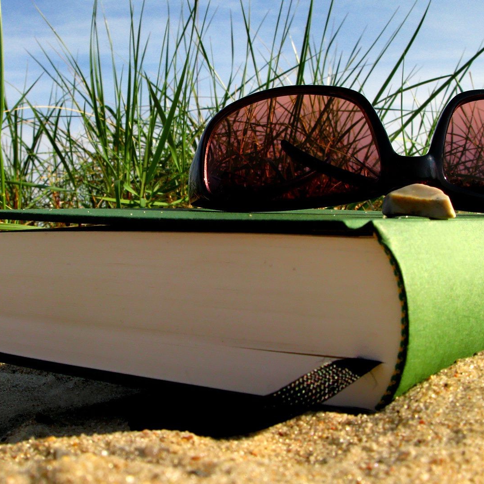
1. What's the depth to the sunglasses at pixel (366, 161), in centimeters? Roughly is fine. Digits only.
29
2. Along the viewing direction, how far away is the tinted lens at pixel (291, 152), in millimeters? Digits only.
305
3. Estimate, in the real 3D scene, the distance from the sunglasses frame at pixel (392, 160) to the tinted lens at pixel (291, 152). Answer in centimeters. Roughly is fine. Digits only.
4
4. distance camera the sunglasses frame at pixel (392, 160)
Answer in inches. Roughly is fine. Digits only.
11
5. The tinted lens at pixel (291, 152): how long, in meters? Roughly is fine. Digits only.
0.06
